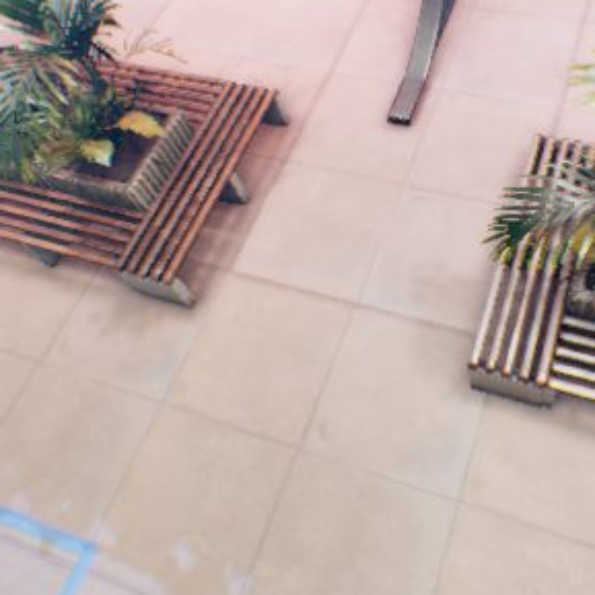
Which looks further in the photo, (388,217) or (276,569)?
(388,217)

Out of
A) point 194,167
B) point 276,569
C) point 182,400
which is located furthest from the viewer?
point 194,167

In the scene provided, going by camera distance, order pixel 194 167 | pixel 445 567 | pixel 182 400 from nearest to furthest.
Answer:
pixel 445 567 → pixel 182 400 → pixel 194 167

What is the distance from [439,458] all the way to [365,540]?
917mm

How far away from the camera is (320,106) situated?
8.17m

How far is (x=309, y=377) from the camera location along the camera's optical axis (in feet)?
21.9

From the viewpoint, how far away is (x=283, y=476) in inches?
249

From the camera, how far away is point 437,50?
809 cm

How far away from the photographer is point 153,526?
6490 millimetres

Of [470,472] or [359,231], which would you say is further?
[359,231]

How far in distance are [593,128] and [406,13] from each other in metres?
3.16

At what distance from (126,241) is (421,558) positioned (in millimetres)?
4185

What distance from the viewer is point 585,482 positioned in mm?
5563

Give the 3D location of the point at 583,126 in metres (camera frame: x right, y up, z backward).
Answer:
(3.31, 1.97, -7.02)

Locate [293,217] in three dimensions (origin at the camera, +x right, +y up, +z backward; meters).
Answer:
(-0.01, 0.94, -7.54)

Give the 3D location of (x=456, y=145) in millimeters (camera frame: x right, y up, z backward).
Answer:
(1871, 1794, -7375)

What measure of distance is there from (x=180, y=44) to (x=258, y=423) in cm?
565

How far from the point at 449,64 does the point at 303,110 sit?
1.96 m

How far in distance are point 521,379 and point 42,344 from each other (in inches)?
199

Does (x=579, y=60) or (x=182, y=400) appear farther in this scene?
(x=579, y=60)

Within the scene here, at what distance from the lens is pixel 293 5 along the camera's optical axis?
9142 mm

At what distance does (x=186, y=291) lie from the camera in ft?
23.5

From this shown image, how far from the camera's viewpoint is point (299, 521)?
6.13m
